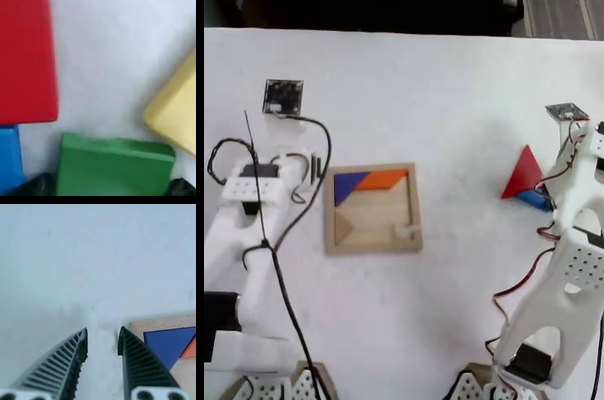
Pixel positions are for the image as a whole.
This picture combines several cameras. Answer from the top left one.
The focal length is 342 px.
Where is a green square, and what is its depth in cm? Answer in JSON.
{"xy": [109, 179], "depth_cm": 11.9}
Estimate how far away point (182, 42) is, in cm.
10.6
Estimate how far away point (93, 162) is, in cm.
11.5
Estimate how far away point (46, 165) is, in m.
0.13
